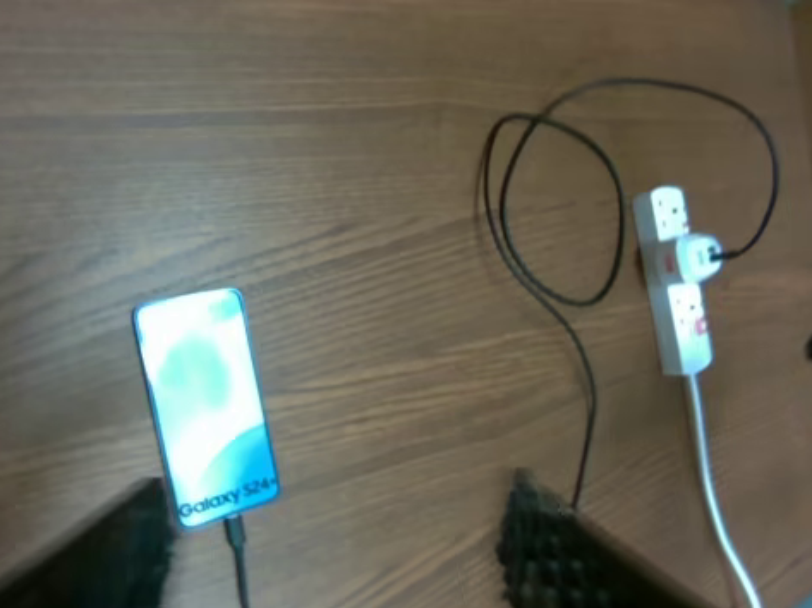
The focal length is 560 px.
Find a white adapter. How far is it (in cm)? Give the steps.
Pixel: (678, 265)
Edges: (670, 187), (701, 370)
Size in the image = √((701 − 670)² + (370 − 187)²) = 186 px
True size ≈ 20.6 cm
Depth = focal length × true size / size in the image = 560 × 20.6 / 186 = 62.0 cm
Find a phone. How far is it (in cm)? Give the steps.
Pixel: (191, 327)
Edges: (185, 295), (229, 516)
Size in the image = √((229 − 185)² + (516 − 295)²) = 225 px
True size ≈ 15.9 cm
Depth = focal length × true size / size in the image = 560 × 15.9 / 225 = 39.6 cm
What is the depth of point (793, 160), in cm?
78.5
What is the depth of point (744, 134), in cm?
73.0
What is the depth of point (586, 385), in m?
0.571
